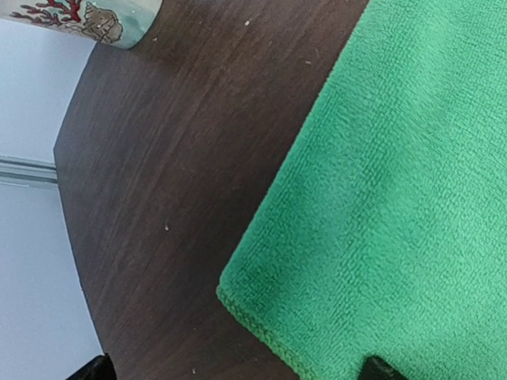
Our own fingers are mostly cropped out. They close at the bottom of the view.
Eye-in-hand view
Along the gripper's own axes, the green towel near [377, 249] is offset from the fingertips by 4.5 cm right, 4.1 cm up and 1.6 cm forward.
